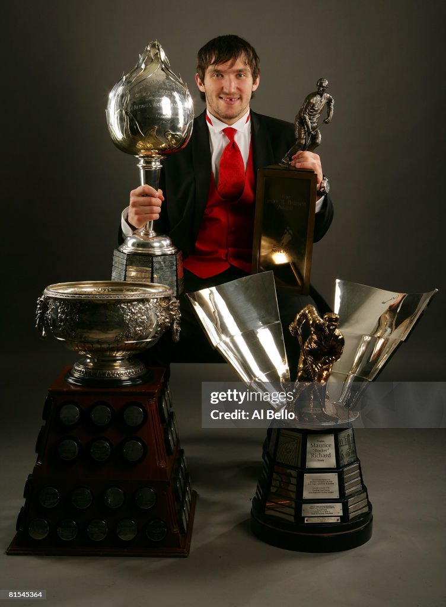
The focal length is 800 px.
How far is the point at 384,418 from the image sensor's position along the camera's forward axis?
346 centimetres

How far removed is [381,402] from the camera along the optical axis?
361cm

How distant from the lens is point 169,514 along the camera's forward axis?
7.52ft

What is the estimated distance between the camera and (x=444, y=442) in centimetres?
326

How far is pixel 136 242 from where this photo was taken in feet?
8.70

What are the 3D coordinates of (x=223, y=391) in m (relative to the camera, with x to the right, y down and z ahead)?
(0.00, 0.40, 3.66)

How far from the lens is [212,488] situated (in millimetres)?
2809

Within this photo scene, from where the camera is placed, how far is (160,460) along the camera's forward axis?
7.54 feet

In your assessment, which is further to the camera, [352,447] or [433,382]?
[433,382]

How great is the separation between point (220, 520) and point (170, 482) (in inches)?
13.2

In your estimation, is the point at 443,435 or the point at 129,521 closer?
the point at 129,521

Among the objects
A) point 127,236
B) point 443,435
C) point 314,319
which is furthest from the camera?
point 443,435

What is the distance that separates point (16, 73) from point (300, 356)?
2491mm

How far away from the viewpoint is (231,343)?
2529 mm

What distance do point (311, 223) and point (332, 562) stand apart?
119 cm

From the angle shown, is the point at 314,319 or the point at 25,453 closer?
the point at 314,319

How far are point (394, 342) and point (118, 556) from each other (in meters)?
1.06

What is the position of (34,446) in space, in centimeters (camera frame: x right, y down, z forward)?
(-73, 55, 311)

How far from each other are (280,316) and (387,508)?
0.77 m

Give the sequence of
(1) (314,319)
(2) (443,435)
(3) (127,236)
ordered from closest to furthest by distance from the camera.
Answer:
(1) (314,319) → (3) (127,236) → (2) (443,435)

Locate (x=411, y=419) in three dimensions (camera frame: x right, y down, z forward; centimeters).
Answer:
(82, 50, 347)

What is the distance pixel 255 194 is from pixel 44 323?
1146 millimetres

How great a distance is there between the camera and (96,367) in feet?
7.63
